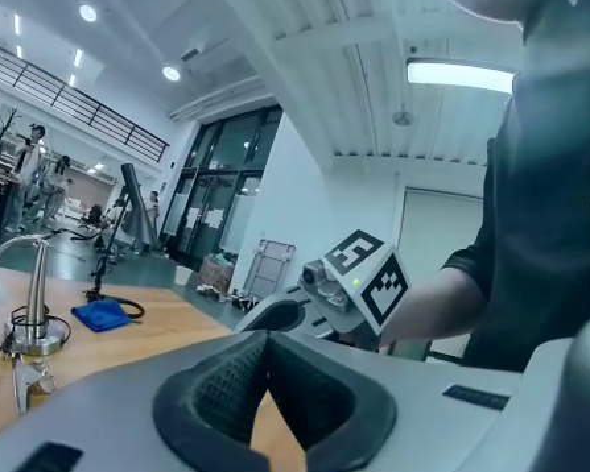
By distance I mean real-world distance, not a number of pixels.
need distance the spot at pixel (353, 108) to the spot at pixel (424, 272)
Tell me briefly.
Roughly 2.17 m in a straight line.
What's the straight distance from the spot at pixel (358, 206) over to the spot at pixel (306, 412)? Tell me briefly.
Roughly 2.93 m.
By how much does the camera's distance to the spot at pixel (424, 272) exceed its distance to the spot at pixel (353, 108)? Tell me briefly.
By about 0.41 m.
Guess how far the spot at pixel (108, 98) is from the lens. Tell me briefly.
Around 3.21 m.
Distance of the spot at pixel (358, 206) from the lens? Tell me briefly.
Depth: 2.81 m.
Range to the spot at pixel (262, 95)? Answer in a sentence.
Its depth is about 3.96 m.
Between the spot at pixel (306, 412) and the spot at pixel (149, 348), which is nearer the lens? Answer in a sentence.
The closer one is the spot at pixel (306, 412).
I need the actual distance from the spot at pixel (108, 98) to the spot at pixel (149, 348), not the on-screen one. Tell me briefly.
6.50 m or so.
